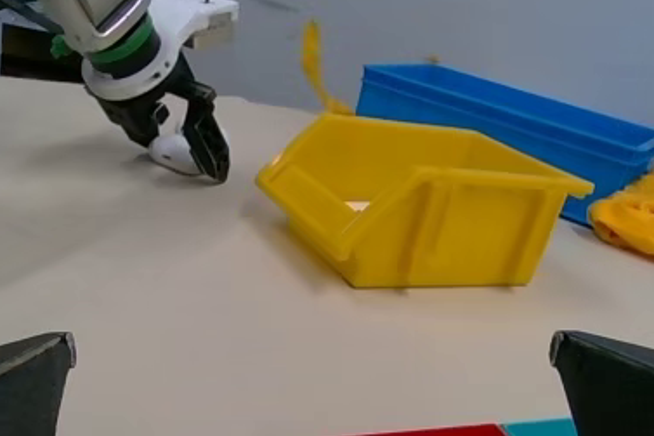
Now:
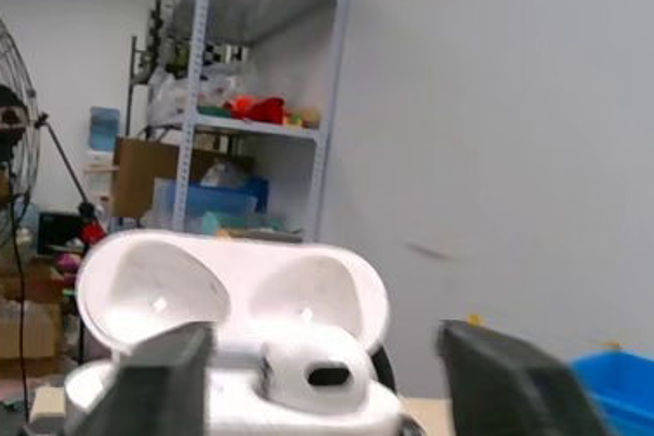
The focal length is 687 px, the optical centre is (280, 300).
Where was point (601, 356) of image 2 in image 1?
[419, 65]
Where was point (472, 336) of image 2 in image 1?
on the gripper
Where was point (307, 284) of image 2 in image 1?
out of view
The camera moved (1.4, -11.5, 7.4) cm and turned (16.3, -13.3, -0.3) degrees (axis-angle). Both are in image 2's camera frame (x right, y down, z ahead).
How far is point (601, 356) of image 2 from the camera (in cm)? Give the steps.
In image 1: (419, 65)
Lens distortion: small
With the camera's turn undone = (419, 65) rotated by (-16.3, 13.3, 0.3) degrees = (585, 261)
Parallax in y = 261 - 356 = -95 px
Pixels from centre = 261 - 300 = -39 px
Depth = (focal length * move down - pixels from centre * move ahead) / parallax = (687 * (-11.5) - (-39) * 7.4) / (-95) = (-7900.5 - (-288.6)) / (-95) = -7611.9 / (-95) = 80.1 cm
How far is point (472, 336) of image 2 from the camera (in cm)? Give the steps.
In image 1: it moves with the camera, so can't triangulate
Estimated depth ~ 8.9 cm
